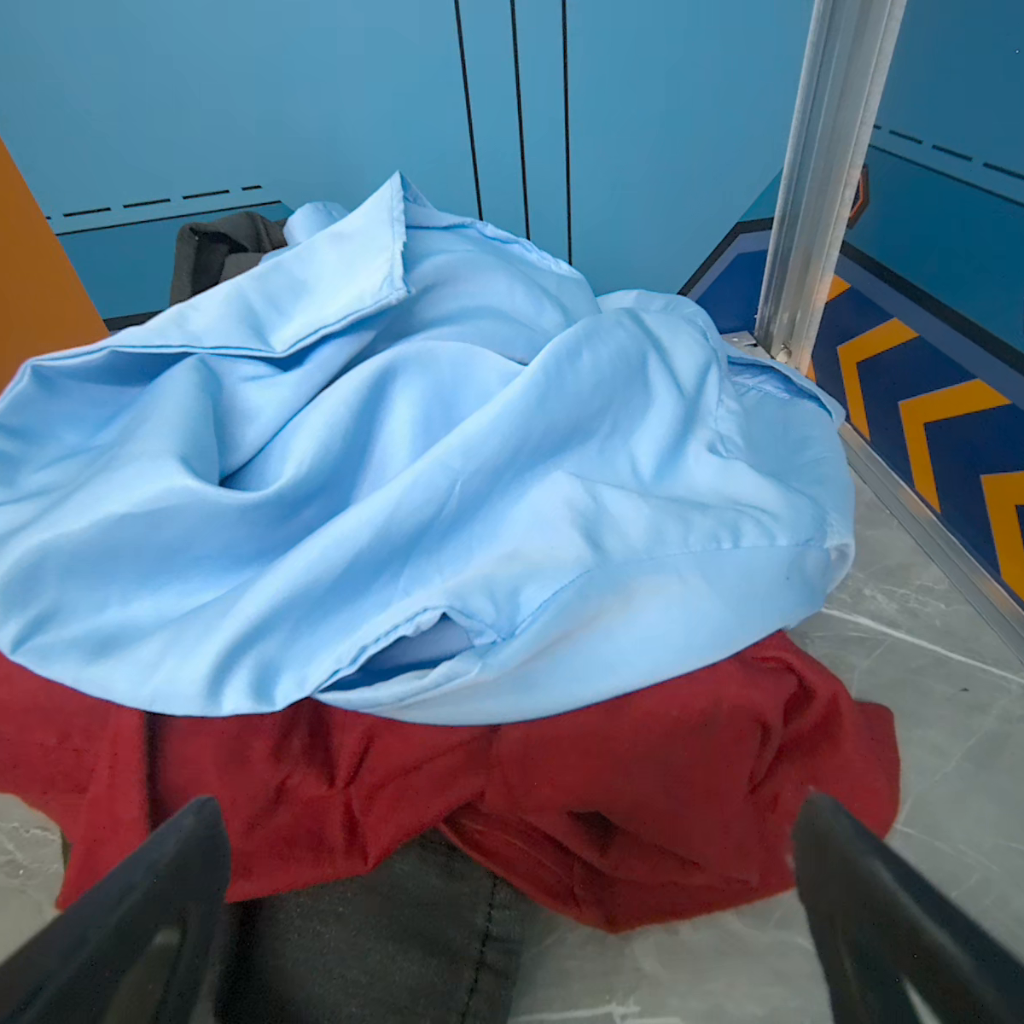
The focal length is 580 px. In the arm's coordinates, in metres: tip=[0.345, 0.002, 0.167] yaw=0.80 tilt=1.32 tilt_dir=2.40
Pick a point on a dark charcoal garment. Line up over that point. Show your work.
Dark charcoal garment: pixel (375, 931)
Going straight down, the gripper lands at: (550, 1019)
Offset right in the image ~ -0.056 m
Offset up in the image ~ 0.018 m
Image right, in the arm's axes = (cos(yaw), sin(yaw)) = (cos(0.80), sin(0.80)) = (0.697, 0.717)
Image up, in the arm's axes = (-sin(yaw), cos(yaw)) = (-0.717, 0.697)
Move = offset right * image right + offset up * image up = -0.056 * (0.697, 0.717) + 0.018 * (-0.717, 0.697) = (-0.052, -0.028) m
Goal = tip + move = (0.345, 0.002) + (-0.052, -0.028) = (0.293, -0.026) m
Distance to move = sqrt((-0.052)**2 + (-0.028)**2) = 0.059 m
Lined up to begin with (within 0.02 m)? 0.059 >= 0.02, so no
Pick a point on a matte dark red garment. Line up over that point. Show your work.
Matte dark red garment: pixel (330, 781)
Going straight down, the gripper lands at: (550, 1019)
Offset right in the image ~ -0.075 m
Offset up in the image ~ 0.057 m
Image right, in the arm's axes = (cos(yaw), sin(yaw)) = (cos(0.80), sin(0.80)) = (0.697, 0.717)
Image up, in the arm's axes = (-sin(yaw), cos(yaw)) = (-0.717, 0.697)
Move = offset right * image right + offset up * image up = -0.075 * (0.697, 0.717) + 0.057 * (-0.717, 0.697) = (-0.093, -0.014) m
Goal = tip + move = (0.345, 0.002) + (-0.093, -0.014) = (0.252, -0.012) m
Distance to move = sqrt((-0.093)**2 + (-0.014)**2) = 0.094 m
Lined up to begin with (within 0.02 m)? 0.094 >= 0.02, so no
